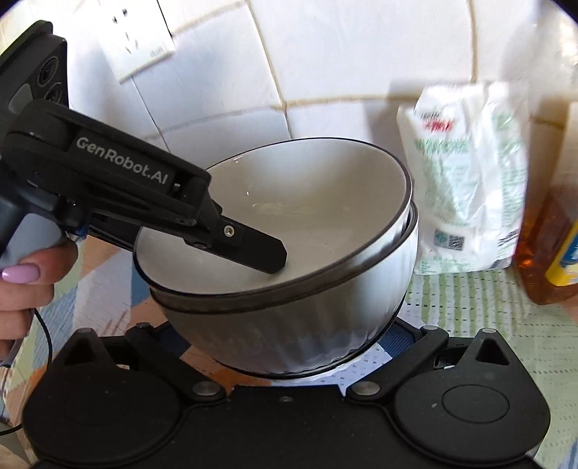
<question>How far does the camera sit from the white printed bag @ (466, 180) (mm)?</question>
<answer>146mm</answer>
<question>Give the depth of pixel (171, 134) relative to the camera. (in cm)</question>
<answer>25.0cm</answer>
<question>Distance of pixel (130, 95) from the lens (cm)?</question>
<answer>21.6cm</answer>
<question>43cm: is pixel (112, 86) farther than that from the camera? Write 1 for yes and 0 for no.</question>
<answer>0</answer>
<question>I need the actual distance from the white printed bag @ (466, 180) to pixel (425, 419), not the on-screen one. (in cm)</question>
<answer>16.6cm</answer>
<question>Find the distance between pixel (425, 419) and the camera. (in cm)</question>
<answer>4.0cm</answer>
